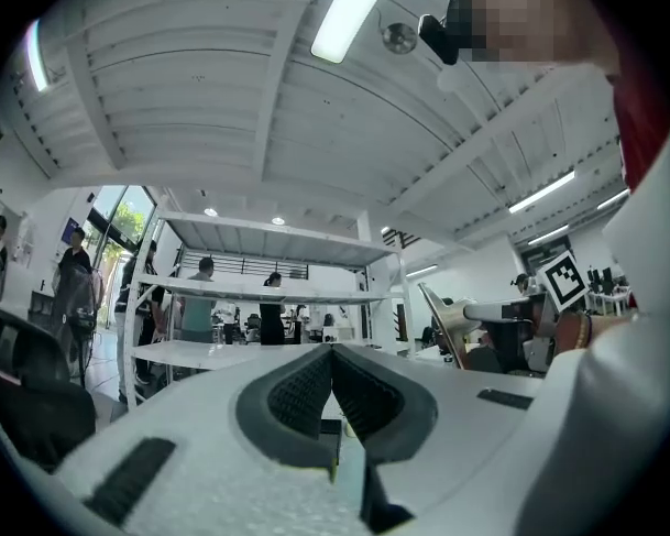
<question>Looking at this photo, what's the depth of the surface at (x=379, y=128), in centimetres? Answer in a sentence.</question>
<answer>Measured from the camera, the surface at (x=379, y=128) is 132.8 cm away.</answer>
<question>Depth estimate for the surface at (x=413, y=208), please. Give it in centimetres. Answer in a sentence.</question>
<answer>Measured from the camera, the surface at (x=413, y=208) is 263.9 cm away.</answer>
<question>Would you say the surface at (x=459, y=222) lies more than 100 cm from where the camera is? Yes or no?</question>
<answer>yes</answer>
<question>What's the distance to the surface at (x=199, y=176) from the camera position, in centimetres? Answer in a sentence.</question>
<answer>The surface at (x=199, y=176) lies at roughly 139.5 cm from the camera.</answer>
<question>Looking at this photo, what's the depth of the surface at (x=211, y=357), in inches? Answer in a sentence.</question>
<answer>Relative to the camera, the surface at (x=211, y=357) sits at a depth of 29.8 in.</answer>
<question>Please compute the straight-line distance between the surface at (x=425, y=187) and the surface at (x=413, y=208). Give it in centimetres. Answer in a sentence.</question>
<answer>The real-world distance between the surface at (x=425, y=187) and the surface at (x=413, y=208) is approximately 72.4 cm.</answer>
